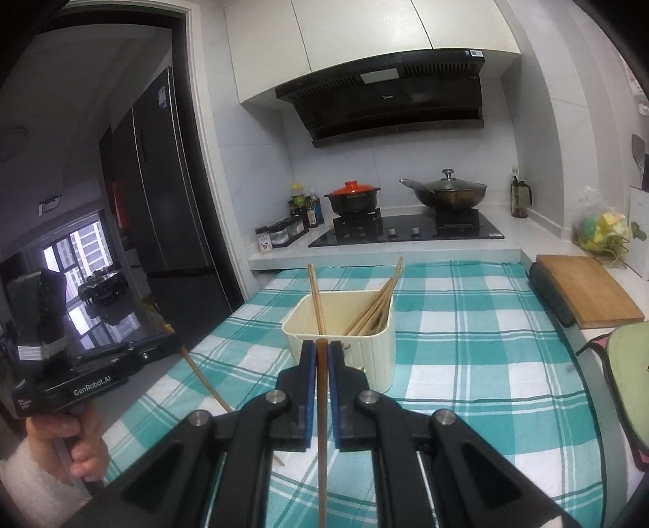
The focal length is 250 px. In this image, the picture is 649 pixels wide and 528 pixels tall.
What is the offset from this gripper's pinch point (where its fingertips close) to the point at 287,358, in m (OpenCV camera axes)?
(-0.066, 0.120, 0.357)

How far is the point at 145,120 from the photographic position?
0.84 metres

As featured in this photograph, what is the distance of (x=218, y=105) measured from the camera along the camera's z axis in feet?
2.58

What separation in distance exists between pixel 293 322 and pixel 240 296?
2.287ft

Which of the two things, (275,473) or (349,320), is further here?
(349,320)

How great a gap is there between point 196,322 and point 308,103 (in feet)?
4.32

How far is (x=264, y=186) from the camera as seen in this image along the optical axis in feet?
3.63

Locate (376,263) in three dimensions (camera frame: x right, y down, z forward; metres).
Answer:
(0.184, -0.056, 0.797)

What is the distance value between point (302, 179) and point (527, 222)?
120.2 cm

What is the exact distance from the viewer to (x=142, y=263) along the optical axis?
4.536 feet

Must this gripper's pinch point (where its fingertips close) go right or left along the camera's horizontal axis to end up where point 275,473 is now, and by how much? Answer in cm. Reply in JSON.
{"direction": "left", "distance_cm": 6.1}

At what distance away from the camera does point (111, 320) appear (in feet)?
9.88

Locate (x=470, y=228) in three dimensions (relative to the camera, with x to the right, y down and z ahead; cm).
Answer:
(57.1, -20.0, 80.7)

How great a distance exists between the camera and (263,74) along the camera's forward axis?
31.35 inches

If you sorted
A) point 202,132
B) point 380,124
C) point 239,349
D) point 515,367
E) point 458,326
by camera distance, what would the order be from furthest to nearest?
point 380,124
point 202,132
point 239,349
point 458,326
point 515,367

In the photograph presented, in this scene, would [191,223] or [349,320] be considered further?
[191,223]

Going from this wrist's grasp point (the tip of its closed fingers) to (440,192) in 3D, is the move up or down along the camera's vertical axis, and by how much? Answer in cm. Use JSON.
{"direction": "up", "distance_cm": 34.9}

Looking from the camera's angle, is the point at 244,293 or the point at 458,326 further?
the point at 244,293

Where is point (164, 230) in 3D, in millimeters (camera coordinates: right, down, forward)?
(-814, -263, 1106)

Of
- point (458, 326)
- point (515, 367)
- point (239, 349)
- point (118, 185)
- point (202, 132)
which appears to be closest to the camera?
point (515, 367)

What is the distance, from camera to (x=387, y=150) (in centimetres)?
111.1

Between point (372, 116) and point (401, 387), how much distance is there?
1.09 m

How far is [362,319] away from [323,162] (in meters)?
1.12

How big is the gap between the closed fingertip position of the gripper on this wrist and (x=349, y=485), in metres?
0.24

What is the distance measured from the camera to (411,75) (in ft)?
2.34

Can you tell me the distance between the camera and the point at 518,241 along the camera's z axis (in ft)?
2.02

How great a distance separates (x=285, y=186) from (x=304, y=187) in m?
0.14
